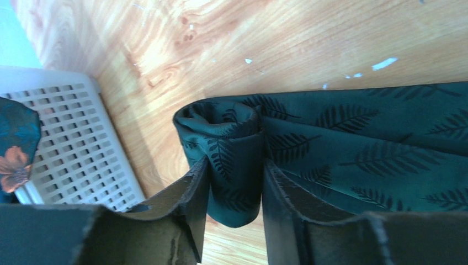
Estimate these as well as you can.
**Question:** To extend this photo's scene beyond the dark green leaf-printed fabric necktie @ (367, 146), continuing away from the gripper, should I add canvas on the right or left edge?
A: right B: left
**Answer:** A: right

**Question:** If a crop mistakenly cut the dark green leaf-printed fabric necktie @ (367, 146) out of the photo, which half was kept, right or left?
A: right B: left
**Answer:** B: left

